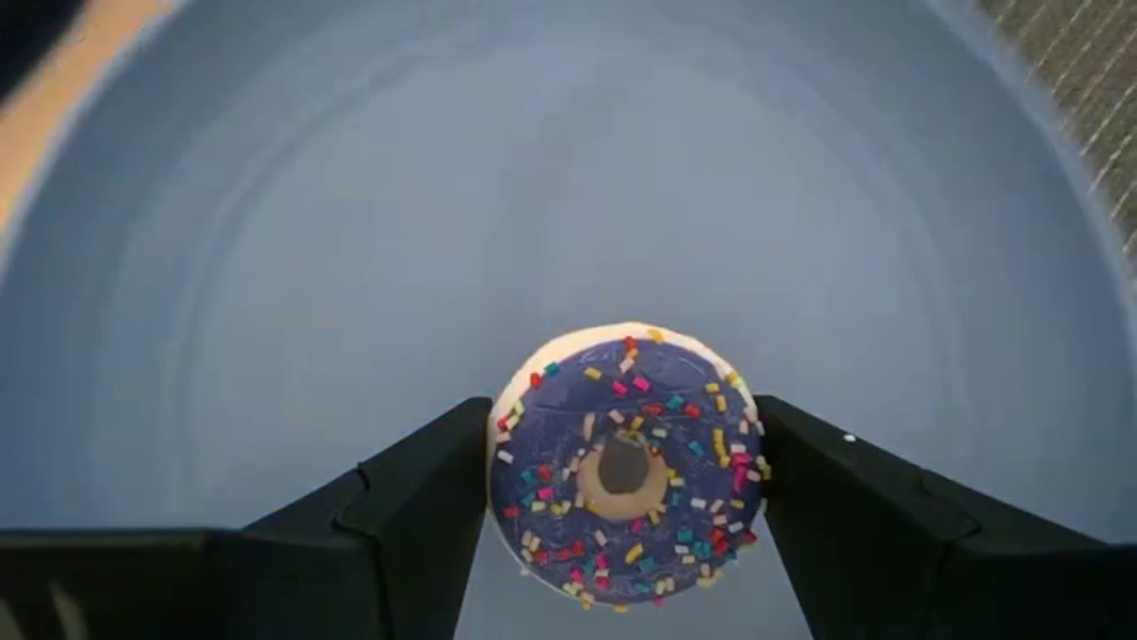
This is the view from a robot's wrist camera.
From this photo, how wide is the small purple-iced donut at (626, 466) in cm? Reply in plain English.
In reality, the small purple-iced donut at (626, 466) is 4.4 cm wide.
